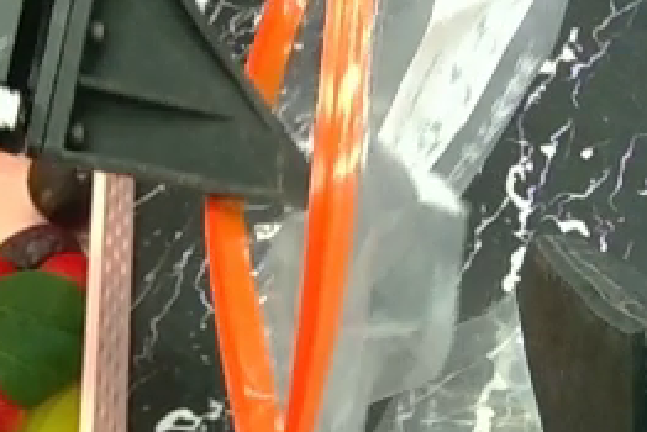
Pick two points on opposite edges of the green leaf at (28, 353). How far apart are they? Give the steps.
True size ≈ 5.9 cm
Endpoints: (28, 272), (28, 406)
Apparent size = 406 − 272 = 134 px
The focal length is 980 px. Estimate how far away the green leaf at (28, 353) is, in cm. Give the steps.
Distance = focal length × true size ÷ apparent size = 980 × 5.9 ÷ 134 = 43.1 cm
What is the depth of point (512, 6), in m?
0.29
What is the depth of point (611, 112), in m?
0.56
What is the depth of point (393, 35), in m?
0.27
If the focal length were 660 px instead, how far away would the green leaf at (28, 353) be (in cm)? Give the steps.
Distance = focal length × true size ÷ apparent size = 660 × 5.9 ÷ 134 = 29.1 cm
